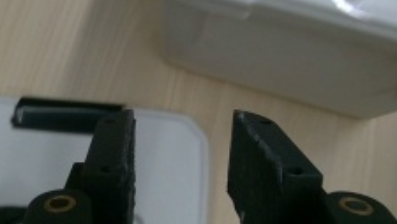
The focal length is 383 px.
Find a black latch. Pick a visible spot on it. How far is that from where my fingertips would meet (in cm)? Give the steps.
Where the fingertips would meet: pixel (184, 138), depth: about 11.2 cm
Black latch: pixel (57, 115), depth: about 24.0 cm
Ahead = object depth - fingertip depth = 24.0 - 11.2 = 12.8 cm
Right of the fingertips: about -6.8 cm
Down from the fingertips: about -0.7 cm
Straight-line distance = sqrt(ahead^2 + right^2 + down^2) = sqrt(12.8^2 + (-6.8)^2 + (-0.7)^2) = 14.5 cm
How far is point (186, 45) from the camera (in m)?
0.223
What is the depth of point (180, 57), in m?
0.246
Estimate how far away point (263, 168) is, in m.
0.083
